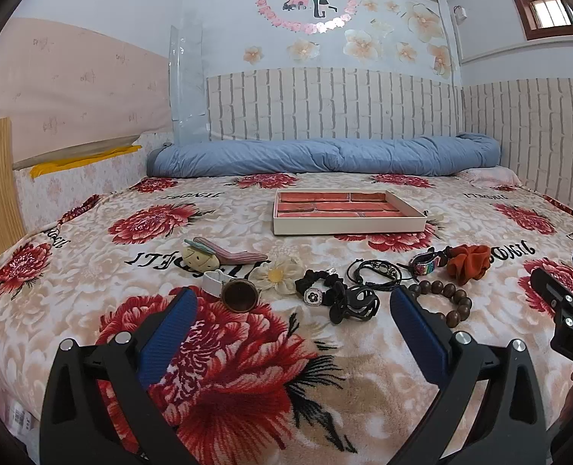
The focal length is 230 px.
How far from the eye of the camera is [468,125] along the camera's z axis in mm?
1174

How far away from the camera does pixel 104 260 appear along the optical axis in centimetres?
36.5

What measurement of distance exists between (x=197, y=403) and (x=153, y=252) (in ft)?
1.10

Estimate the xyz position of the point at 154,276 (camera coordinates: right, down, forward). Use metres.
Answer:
(-0.213, 0.072, 0.331)

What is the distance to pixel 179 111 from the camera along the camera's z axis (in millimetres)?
1306

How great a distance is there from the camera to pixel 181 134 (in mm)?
1381

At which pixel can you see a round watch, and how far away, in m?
[238, 295], 0.267 m

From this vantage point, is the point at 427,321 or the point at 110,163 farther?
the point at 110,163

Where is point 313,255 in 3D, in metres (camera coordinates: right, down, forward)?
(0.045, 0.040, 0.394)

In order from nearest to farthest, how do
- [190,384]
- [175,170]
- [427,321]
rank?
[427,321], [190,384], [175,170]

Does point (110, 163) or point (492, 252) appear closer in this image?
point (492, 252)

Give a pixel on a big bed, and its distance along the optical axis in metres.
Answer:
(224, 361), 0.191 metres

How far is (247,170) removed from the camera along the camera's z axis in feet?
3.46

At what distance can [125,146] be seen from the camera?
89.3 cm

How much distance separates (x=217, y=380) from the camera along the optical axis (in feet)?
0.56

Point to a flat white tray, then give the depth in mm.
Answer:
[350, 226], 449 mm

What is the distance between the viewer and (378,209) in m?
0.59

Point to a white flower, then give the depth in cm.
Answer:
[277, 276], 30.8 cm

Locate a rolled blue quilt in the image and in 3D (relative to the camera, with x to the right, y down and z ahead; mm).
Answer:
(323, 156), at (169, -348, 1031)

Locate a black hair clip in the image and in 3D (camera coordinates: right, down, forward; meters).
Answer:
(355, 304), at (0.071, 0.075, 0.228)

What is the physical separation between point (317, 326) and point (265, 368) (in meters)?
0.08

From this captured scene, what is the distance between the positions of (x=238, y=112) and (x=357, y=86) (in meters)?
0.79

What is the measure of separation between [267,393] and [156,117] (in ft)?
4.75
